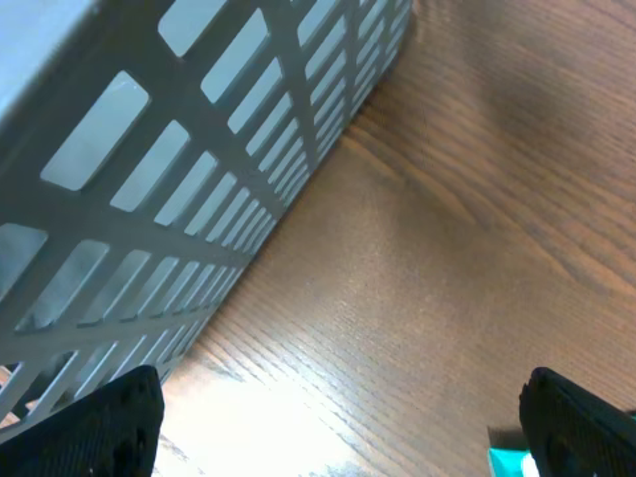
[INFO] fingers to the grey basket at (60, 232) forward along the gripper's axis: 2 centimeters.
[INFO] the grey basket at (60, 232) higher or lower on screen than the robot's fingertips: Higher.
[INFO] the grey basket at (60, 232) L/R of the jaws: Left.
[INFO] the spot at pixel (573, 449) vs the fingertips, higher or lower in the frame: Lower.
